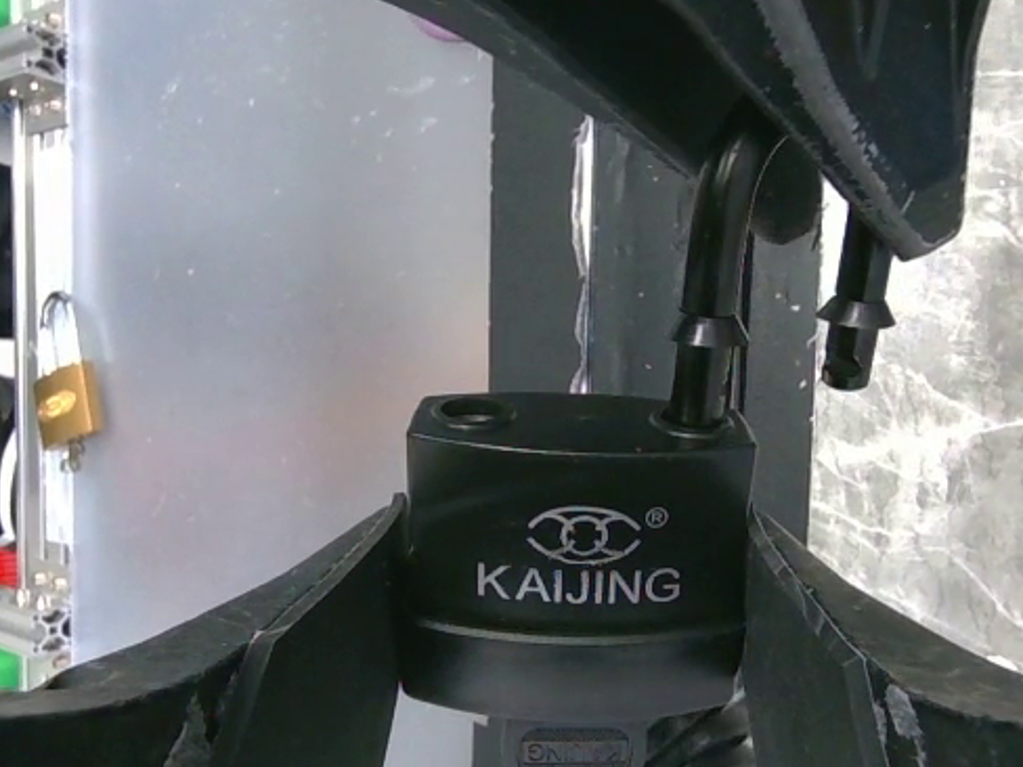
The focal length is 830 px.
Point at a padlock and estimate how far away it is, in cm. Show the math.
Position in the image: (68, 397)
Endpoints: (50, 297), (76, 452)
Size in pixels = sqrt((76 - 50)**2 + (452 - 297)**2) = 157 px
Actual size ~ 11.5 cm
Depth = focal length * actual size / size in pixels = 830 * 11.5 / 157 = 60.8 cm
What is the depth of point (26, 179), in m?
0.62
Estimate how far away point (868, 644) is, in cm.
8.6
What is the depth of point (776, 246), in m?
0.33
